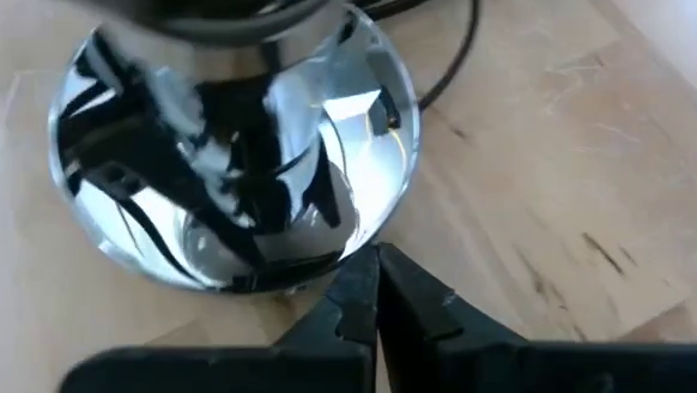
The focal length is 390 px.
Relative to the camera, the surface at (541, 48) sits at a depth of 15.8 centimeters.
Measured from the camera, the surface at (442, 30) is 16.6 centimeters away.
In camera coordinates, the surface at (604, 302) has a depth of 11.7 centimeters.
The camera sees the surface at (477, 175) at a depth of 13.6 centimeters.
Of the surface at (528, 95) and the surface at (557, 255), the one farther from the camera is the surface at (528, 95).
